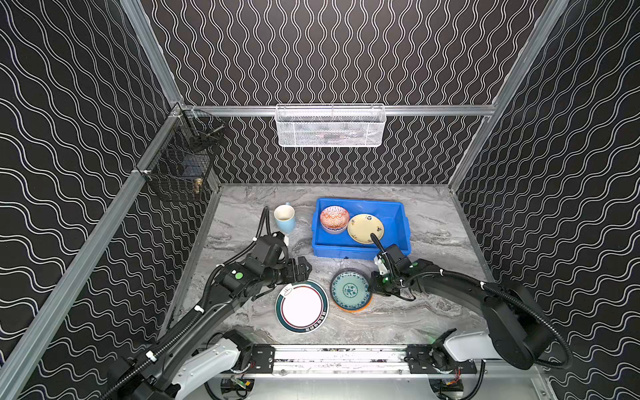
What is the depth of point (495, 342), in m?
0.467
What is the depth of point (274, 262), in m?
0.601
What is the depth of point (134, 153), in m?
0.727
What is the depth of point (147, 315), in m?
0.780
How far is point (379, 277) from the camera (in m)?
0.803
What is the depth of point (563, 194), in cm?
68.1
